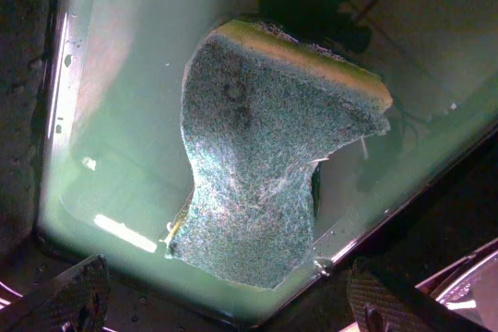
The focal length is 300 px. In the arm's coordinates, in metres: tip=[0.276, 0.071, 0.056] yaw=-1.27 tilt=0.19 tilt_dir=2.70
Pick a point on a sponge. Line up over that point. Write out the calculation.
Sponge: pixel (260, 175)
Where the gripper would land: (236, 209)
Gap right in the image ≈ 0.009 m
Gap up in the image ≈ 0.018 m
Image right, in the arm's axes = (cos(yaw), sin(yaw)) = (cos(-1.27), sin(-1.27)) = (0.296, -0.955)
Image up, in the arm's axes = (-sin(yaw), cos(yaw)) = (0.955, 0.296)
Move = gap right × image right + gap up × image up = 0.009 × (0.296, -0.955) + 0.018 × (0.955, 0.296) = (0.020, -0.003) m
New position = tip + move = (0.276, 0.071) + (0.020, -0.003) = (0.296, 0.068) m
Distance to move = √(0.020² + (-0.003)²) = 0.02022 m
Lined up to begin with (within 0.02 m)? 0.02022 ≥ 0.02, so no
